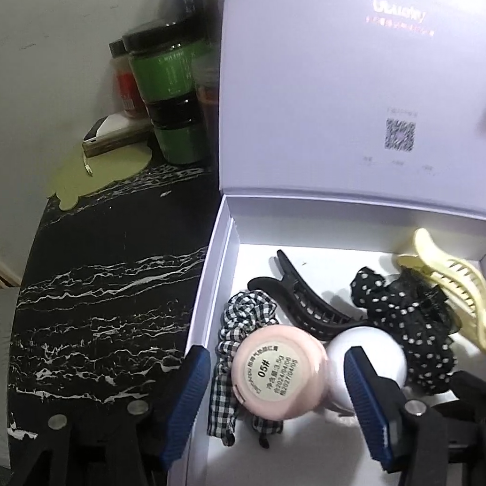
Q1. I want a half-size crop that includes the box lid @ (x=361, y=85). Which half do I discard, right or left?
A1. left

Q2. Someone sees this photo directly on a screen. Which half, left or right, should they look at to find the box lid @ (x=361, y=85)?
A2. right

